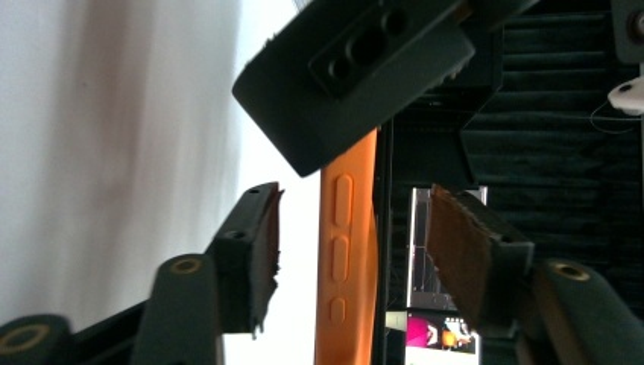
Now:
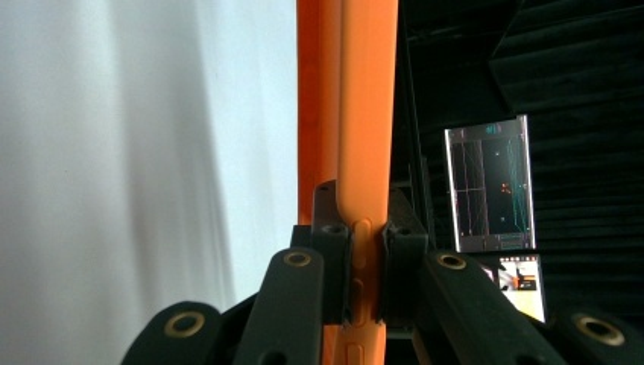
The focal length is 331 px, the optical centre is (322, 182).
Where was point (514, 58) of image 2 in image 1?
[482, 132]
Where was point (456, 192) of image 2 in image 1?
[414, 247]
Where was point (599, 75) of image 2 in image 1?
[550, 162]
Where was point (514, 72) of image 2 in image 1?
[480, 144]
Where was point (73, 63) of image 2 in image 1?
[154, 162]
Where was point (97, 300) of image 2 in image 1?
out of view
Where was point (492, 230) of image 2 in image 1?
[443, 289]
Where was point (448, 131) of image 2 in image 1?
[417, 190]
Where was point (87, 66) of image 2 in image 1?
[163, 162]
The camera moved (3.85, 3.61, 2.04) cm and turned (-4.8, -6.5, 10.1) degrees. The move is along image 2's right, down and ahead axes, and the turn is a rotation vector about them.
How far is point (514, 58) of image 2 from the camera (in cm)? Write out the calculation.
In image 1: (482, 132)
Lens distortion: small
With the camera's turn undone = (482, 132) rotated by (4.8, 6.5, -10.1) degrees = (520, 66)
Parallax in y = 66 - 58 = 8 px, too small to triangulate
Depth ≈ 168.8 cm
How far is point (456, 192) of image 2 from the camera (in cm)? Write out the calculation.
In image 1: (414, 247)
Lens distortion: small
With the camera's turn undone = (414, 247) rotated by (4.8, 6.5, -10.1) degrees = (463, 200)
Parallax in y = 200 - 192 = 8 px, too small to triangulate
Depth ≈ 143.7 cm
